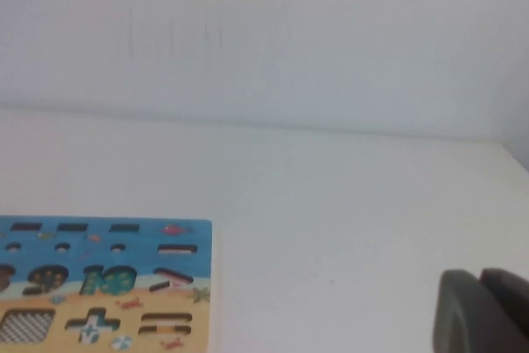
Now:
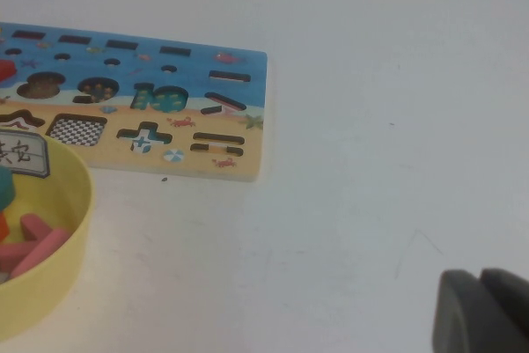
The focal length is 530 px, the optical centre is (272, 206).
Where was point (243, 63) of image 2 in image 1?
[189, 234]
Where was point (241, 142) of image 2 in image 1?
[189, 318]
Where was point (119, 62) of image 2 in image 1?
[69, 246]
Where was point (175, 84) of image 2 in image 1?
[124, 262]
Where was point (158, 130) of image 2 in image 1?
[107, 316]
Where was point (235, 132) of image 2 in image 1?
[183, 308]
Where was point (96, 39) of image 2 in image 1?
[47, 224]
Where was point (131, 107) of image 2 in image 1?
[80, 293]
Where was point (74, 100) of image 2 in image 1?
[23, 292]
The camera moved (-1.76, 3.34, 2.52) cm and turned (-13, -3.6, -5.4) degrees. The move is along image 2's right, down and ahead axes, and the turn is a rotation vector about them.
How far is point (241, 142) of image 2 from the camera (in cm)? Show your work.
In image 1: (189, 318)
Lens distortion: small
With the camera's turn undone = (189, 318) rotated by (13, 3.6, 5.4) degrees = (220, 189)
Parallax in y = 189 - 142 = 47 px
Pixels from centre = 189 - 206 = -17 px
Depth = (focal length · move down - pixels from centre · move ahead) / parallax = (530 · 3.34 - (-17) · 2.52) / 47 = (1770.2 - (-42.84)) / 47 = 1813.04 / 47 = 38.6 cm
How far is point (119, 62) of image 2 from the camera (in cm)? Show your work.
In image 1: (69, 246)
Lens distortion: small
With the camera's turn undone = (69, 246) rotated by (13, 3.6, 5.4) degrees = (107, 108)
Parallax in y = 108 - 62 = 46 px
Pixels from centre = 108 - 206 = -98 px
Depth = (focal length · move down - pixels from centre · move ahead) / parallax = (530 · 3.34 - (-98) · 2.52) / 46 = (1770.2 - (-246.96)) / 46 = 2017.16 / 46 = 43.9 cm
